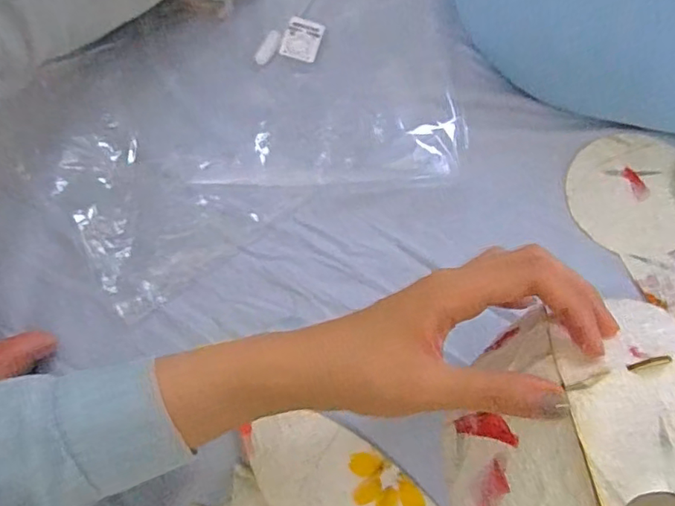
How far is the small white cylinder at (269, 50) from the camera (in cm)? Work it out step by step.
Opposite edges: (279, 31), (257, 65)
True span ~ 3.5 cm
Span in the image = sqrt((279 - 257)**2 + (65 - 31)**2) = 40 px
Focal length ~ 550 px
Distance = focal length * true span / span in the image = 550 * 3.5 / 40 = 48.1 cm
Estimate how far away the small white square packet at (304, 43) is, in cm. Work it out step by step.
Opposite edges: (308, 19), (295, 60)
True span ~ 3.7 cm
Span in the image = sqrt((308 - 295)**2 + (60 - 19)**2) = 43 px
Distance = focal length * true span / span in the image = 550 * 3.7 / 43 = 47.3 cm
